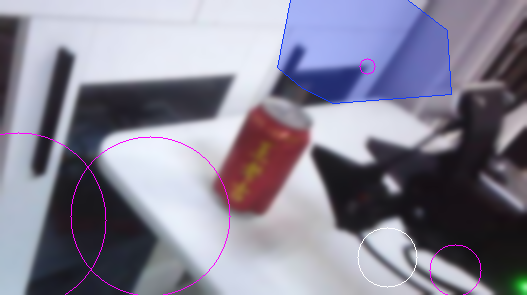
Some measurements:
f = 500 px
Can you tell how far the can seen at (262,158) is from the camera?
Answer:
46.9 centimeters.
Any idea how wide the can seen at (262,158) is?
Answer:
6.2 centimeters.
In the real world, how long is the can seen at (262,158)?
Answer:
12.1 centimeters.
